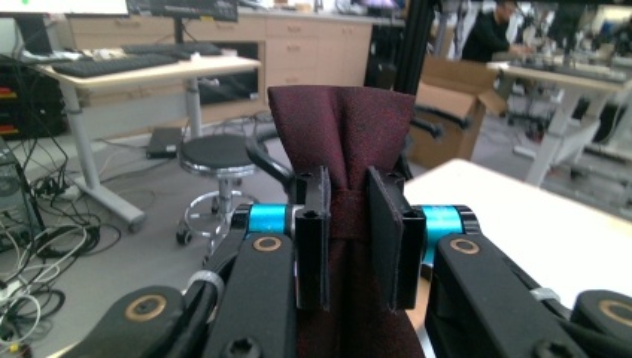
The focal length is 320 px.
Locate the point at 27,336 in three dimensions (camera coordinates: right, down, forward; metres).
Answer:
(-0.813, 0.449, 0.910)

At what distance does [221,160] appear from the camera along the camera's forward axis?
1067 millimetres

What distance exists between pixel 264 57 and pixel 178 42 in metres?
1.12

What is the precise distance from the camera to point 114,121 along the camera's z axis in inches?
59.86

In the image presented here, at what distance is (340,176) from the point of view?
0.11 m

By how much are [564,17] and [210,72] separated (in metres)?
3.11

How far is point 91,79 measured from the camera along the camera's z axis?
100.4cm

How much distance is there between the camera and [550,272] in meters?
0.38

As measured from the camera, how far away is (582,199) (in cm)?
196.5

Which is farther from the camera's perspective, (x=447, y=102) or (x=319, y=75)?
(x=319, y=75)

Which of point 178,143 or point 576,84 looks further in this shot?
point 178,143

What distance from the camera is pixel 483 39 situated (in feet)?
10.81

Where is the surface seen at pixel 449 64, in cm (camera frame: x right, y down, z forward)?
(90.4, -75.8, 215.5)

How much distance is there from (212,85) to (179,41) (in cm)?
82.2

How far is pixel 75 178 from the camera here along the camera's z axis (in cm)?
161.1

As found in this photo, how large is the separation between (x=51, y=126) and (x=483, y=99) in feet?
8.66
